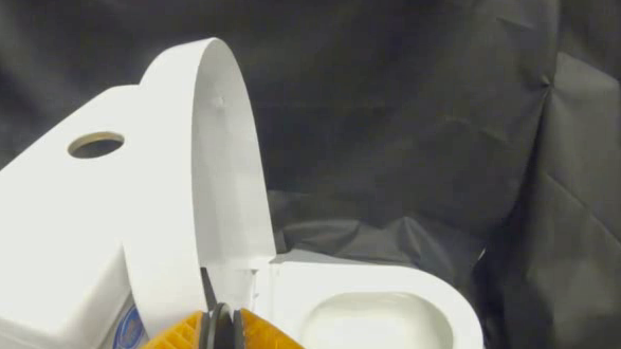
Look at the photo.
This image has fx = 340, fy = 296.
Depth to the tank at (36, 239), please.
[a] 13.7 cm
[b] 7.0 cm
a
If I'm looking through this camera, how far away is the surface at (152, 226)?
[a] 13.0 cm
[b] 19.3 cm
a
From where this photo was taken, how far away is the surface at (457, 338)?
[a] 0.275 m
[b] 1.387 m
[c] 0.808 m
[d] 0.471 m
d
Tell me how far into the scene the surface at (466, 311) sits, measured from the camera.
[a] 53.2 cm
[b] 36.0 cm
a
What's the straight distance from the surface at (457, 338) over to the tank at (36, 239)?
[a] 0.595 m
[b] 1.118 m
a
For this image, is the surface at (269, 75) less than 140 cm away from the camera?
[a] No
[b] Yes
b
